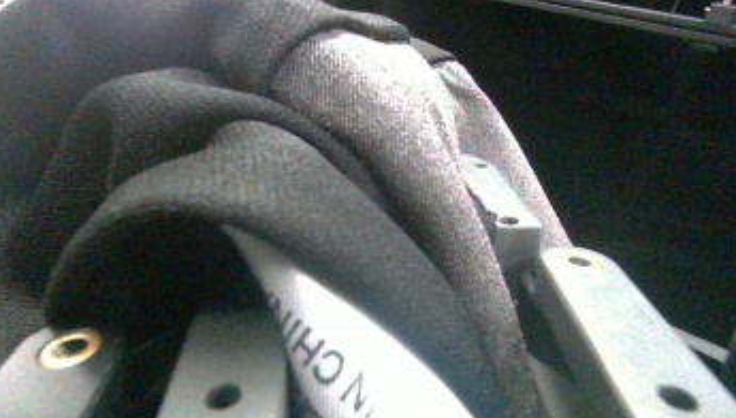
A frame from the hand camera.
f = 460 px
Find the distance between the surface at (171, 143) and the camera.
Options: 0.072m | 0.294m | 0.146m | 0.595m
0.072m
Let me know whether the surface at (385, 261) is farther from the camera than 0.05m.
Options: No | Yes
Yes
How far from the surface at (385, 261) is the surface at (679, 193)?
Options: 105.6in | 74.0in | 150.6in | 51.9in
51.9in
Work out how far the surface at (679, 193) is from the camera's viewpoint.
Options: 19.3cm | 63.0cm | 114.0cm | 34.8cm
114.0cm
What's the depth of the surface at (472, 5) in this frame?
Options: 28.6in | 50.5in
50.5in
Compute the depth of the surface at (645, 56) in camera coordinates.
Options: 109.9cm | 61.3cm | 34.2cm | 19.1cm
109.9cm
